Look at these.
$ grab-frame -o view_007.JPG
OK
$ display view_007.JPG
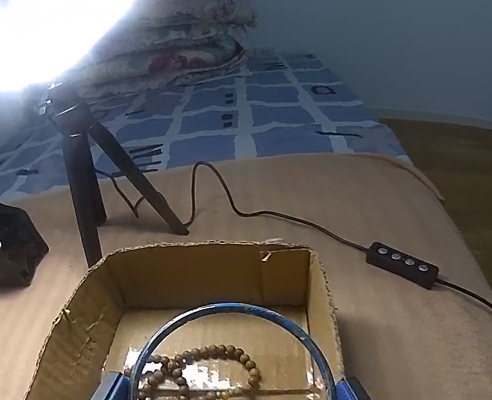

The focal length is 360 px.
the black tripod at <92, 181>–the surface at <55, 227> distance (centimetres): 16.5
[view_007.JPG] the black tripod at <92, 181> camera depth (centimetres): 31.2
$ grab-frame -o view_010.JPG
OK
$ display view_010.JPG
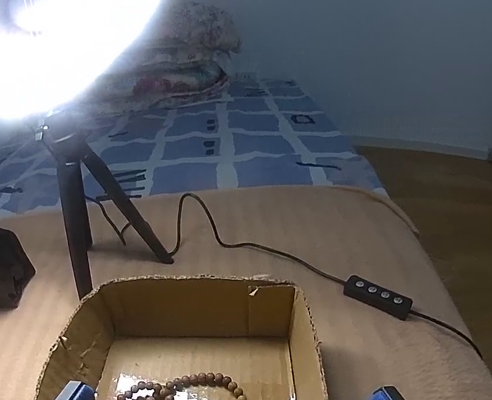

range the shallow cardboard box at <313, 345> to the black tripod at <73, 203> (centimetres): 23.7
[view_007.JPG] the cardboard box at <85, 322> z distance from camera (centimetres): 23.2
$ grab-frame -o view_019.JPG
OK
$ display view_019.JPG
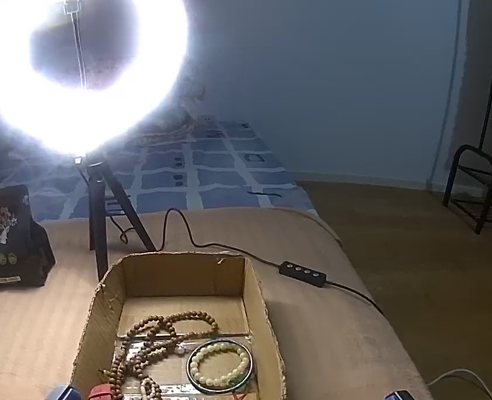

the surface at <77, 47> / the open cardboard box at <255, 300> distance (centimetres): 37.7
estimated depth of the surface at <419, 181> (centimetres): 201.8
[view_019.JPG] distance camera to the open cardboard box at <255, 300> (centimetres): 38.3
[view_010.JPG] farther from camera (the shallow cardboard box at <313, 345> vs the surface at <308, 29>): surface at <308, 29>
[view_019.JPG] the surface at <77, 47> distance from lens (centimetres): 38.8
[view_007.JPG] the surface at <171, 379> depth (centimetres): 22.0
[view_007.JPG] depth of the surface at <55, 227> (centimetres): 42.5
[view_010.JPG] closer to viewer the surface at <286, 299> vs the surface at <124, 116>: surface at <286, 299>
